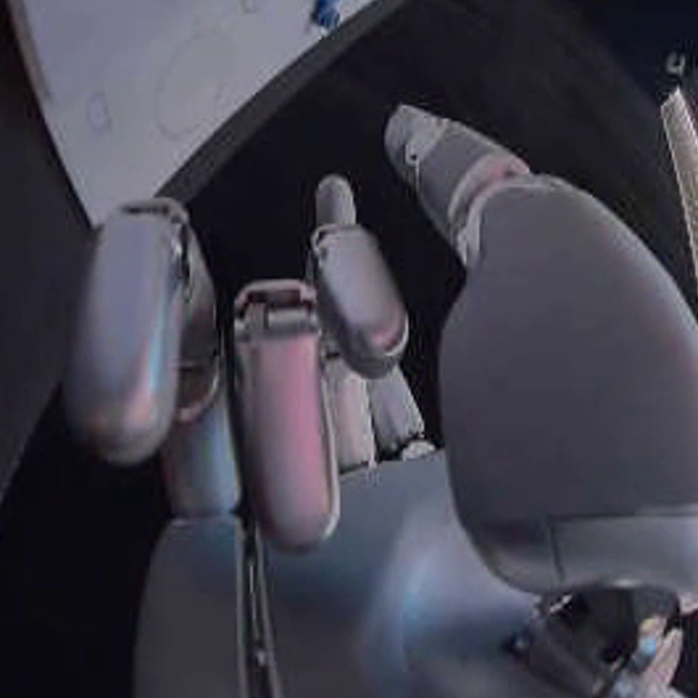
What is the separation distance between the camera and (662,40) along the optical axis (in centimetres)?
146.3

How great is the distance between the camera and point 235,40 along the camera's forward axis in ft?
0.65

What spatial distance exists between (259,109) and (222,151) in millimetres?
50

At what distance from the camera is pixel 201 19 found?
0.16 meters

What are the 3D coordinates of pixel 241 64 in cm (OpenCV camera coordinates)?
(-8.9, -16.0, 22.4)

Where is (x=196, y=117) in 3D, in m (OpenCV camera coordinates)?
(-0.113, -0.121, 0.219)

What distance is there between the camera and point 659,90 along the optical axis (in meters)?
1.67

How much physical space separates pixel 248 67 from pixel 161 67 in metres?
0.10

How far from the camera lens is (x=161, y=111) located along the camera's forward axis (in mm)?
182

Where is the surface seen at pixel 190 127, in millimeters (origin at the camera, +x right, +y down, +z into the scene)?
(-117, -116, 222)

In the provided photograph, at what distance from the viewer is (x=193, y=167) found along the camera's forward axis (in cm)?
26.6

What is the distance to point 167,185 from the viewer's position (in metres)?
0.24

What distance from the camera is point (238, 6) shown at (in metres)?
0.17

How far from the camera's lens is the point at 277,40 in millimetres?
246
